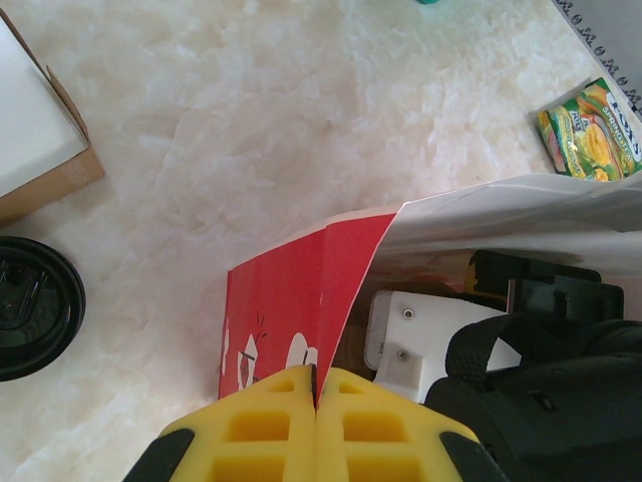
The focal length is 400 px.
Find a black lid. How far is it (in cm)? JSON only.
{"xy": [41, 285], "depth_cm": 25.8}
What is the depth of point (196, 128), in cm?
33.1
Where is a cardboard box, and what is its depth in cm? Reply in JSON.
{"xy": [47, 158], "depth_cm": 25.2}
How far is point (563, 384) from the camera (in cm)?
10.4
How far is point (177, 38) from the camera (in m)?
0.335
